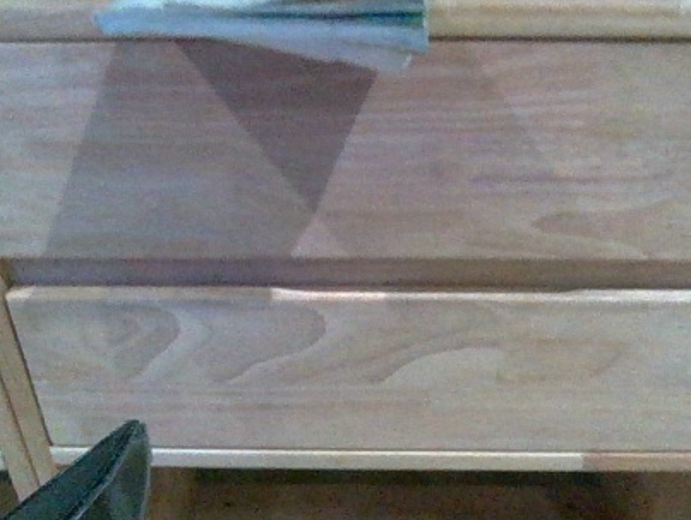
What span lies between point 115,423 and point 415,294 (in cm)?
24.9

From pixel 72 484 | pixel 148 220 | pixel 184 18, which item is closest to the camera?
pixel 72 484

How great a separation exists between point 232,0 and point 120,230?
161 mm

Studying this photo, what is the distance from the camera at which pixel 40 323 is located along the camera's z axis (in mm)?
465

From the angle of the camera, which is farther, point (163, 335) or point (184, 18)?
point (163, 335)

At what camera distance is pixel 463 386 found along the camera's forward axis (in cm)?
47.1

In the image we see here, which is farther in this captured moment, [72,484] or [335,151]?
[335,151]

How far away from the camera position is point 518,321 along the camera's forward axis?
1.448 ft

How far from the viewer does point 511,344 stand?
1.478 ft

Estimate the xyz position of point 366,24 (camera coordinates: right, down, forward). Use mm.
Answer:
(10, -110, 324)

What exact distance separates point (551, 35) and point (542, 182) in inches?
3.18

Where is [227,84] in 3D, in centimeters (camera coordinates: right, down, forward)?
(-6.4, -9.4, 37.6)

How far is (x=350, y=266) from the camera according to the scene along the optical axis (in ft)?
1.404

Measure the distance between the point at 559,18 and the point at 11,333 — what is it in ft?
1.309

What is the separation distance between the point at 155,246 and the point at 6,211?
9.1 centimetres

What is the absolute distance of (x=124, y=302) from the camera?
449mm

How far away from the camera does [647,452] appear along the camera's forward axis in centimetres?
49.4

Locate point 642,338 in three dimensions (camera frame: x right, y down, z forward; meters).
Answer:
(0.197, 0.052, 0.444)

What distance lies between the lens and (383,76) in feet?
1.219

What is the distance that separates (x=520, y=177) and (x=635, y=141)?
6.6cm

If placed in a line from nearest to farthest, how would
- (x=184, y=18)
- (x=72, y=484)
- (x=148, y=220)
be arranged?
(x=72, y=484)
(x=184, y=18)
(x=148, y=220)

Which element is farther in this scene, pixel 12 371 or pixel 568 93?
pixel 12 371

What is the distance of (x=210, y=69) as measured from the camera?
1.223ft
